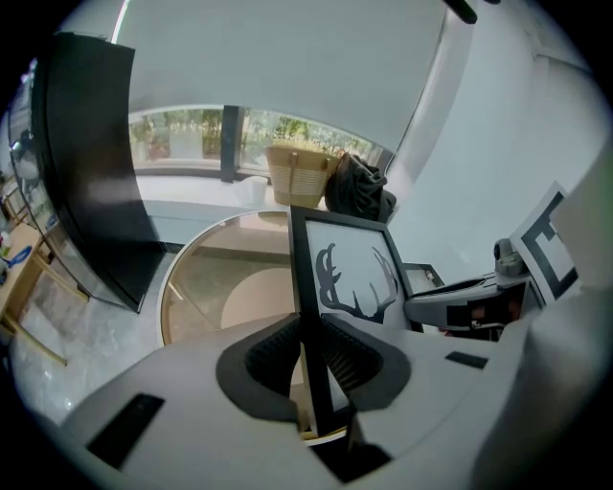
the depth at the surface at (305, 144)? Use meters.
About 0.820 m.

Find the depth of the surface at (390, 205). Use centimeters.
About 66.9 cm.

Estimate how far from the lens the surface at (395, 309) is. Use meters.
About 0.141 m.

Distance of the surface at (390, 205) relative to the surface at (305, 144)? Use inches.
About 25.1 in.

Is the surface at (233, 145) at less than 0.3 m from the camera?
Nope.

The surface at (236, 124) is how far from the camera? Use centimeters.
About 52.5 cm.

